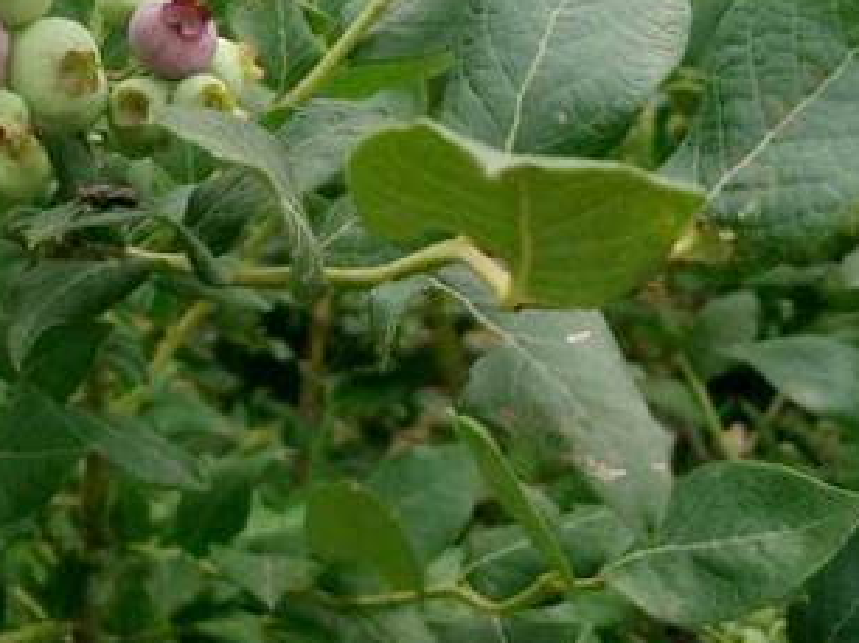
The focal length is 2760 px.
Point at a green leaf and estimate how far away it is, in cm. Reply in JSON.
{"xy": [523, 211], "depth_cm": 31.1}
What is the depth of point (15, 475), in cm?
41.5
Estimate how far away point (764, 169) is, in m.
0.361
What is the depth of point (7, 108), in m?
0.378
